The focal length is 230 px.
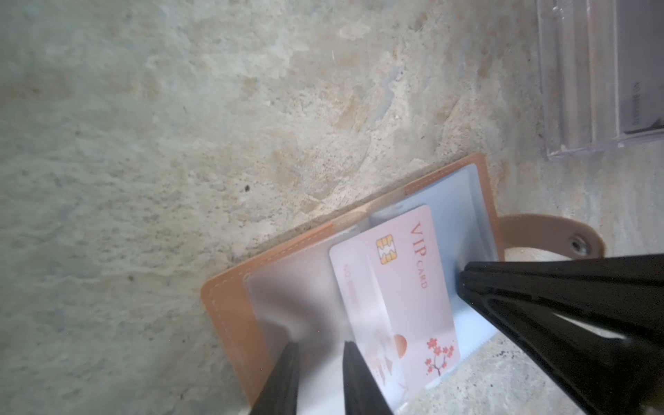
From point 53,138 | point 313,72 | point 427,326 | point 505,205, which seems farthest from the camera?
point 505,205

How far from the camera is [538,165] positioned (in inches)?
6.47

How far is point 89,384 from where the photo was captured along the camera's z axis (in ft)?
0.25

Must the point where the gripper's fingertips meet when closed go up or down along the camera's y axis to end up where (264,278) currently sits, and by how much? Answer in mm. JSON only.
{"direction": "up", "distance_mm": 28}

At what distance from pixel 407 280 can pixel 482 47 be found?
13.7 cm

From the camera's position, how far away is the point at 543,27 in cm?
15.8

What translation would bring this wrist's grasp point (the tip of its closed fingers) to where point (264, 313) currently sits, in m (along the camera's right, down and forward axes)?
(-0.023, -0.015, 0.000)

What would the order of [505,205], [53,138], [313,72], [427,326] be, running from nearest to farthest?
[53,138]
[313,72]
[427,326]
[505,205]

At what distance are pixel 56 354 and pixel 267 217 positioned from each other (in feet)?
0.25

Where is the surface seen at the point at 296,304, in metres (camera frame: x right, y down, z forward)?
(-0.011, 0.034, 0.099)

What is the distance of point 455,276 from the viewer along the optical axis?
129 millimetres

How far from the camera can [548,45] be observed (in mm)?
161

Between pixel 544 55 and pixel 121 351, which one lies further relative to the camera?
pixel 544 55

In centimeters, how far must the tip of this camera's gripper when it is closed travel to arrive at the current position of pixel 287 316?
1.9

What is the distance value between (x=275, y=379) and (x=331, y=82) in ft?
0.36

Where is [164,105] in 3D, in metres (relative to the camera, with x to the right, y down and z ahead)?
(-0.055, -0.037, 0.080)

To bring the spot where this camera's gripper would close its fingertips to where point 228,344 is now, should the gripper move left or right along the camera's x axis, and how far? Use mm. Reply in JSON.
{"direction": "left", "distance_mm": 36}

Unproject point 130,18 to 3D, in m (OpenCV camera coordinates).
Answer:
(-0.063, -0.061, 0.076)

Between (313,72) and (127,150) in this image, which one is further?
(313,72)

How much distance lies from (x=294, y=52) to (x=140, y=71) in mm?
56

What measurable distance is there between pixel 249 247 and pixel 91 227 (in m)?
0.05

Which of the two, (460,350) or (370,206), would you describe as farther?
(460,350)

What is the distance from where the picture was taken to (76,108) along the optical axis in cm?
7.2

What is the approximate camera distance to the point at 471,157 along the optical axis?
137 millimetres

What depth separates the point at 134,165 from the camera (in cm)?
7.8

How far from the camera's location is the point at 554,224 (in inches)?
4.53

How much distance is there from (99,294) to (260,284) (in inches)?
2.03
